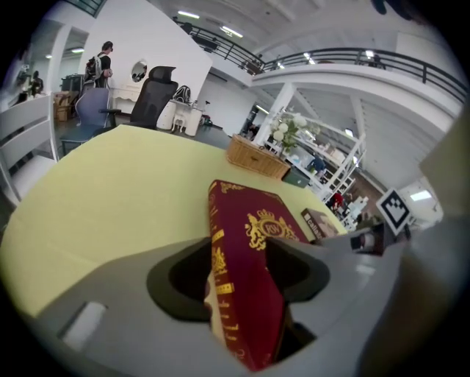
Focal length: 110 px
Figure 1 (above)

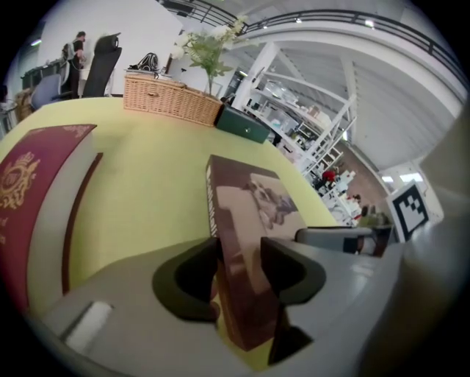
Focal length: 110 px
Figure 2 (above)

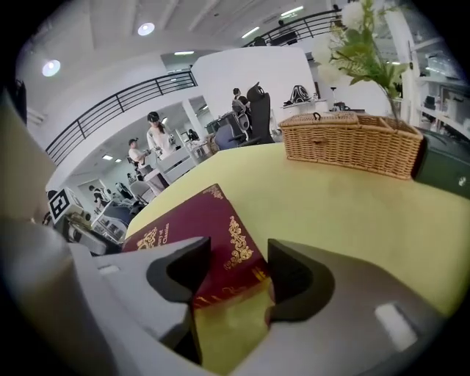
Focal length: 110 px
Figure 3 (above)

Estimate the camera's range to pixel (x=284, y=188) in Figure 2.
approx. 0.2 meters

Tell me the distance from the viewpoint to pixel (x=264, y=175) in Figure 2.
approx. 0.2 meters

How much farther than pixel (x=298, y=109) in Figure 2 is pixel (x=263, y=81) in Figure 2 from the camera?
approx. 0.7 meters

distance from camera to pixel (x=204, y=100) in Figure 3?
approx. 3.7 meters

